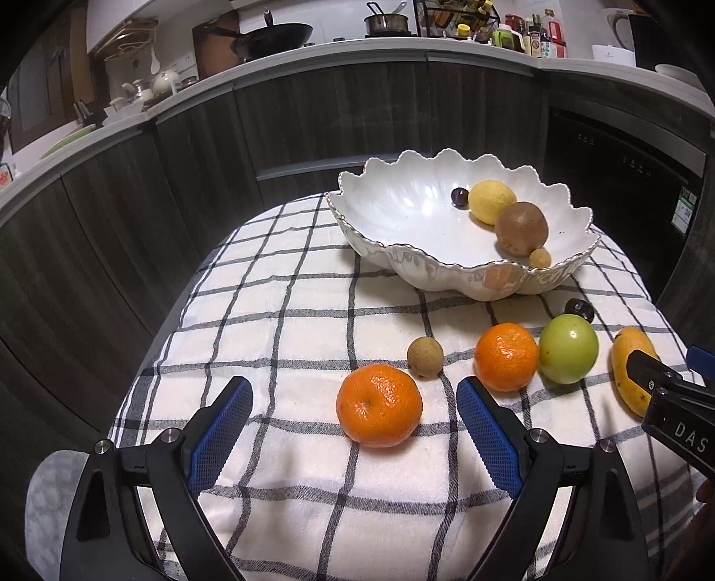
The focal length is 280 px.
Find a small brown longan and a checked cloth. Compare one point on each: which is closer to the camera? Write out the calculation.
Small brown longan: pixel (424, 357), depth: about 17.1 cm
Checked cloth: pixel (277, 313), depth: about 24.2 cm
Depths: 17.1 < 24.2
Closer to the camera: small brown longan
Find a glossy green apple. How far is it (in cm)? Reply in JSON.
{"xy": [567, 348], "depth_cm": 13.6}
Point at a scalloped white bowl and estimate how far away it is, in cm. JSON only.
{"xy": [402, 259], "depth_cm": 18.3}
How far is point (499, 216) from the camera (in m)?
0.245
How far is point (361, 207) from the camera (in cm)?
30.2
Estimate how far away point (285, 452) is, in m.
0.147
